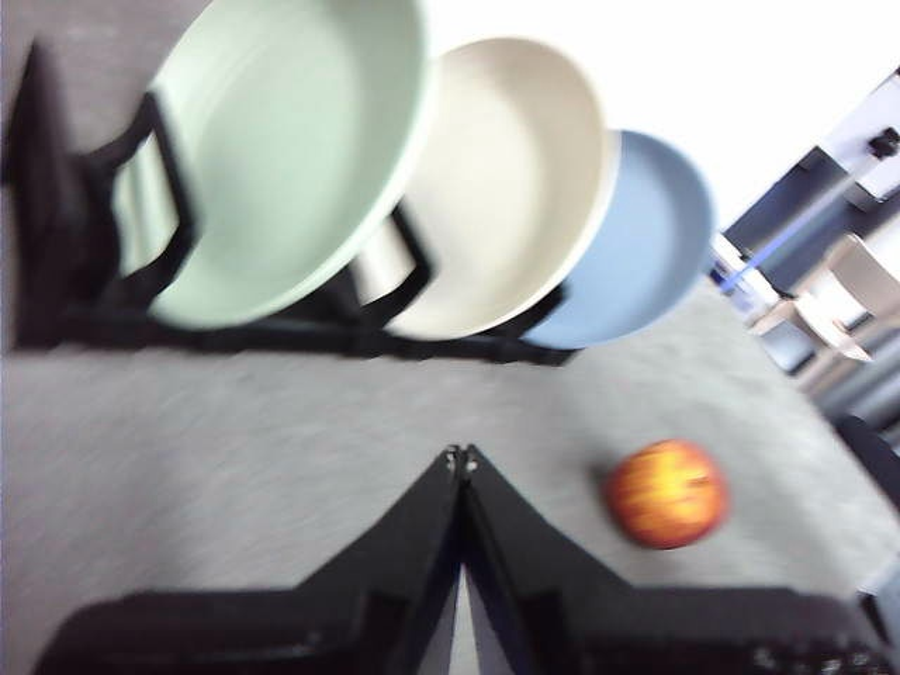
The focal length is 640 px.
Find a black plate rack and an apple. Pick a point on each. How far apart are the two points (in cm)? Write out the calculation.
Black plate rack: pixel (76, 298), depth ~ 28.8 cm
Apple: pixel (667, 492), depth ~ 42.3 cm
Offset across the image ~ 33.1 cm
Depth offset = 42.3 - 28.8 = 13.5 cm
Total distance = sqrt(offset across the image**2 + depth offset**2) = sqrt(33.1**2 + 13.5**2) = 35.7 cm
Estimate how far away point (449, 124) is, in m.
0.441
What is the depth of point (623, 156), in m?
0.539
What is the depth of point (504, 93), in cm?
42.5
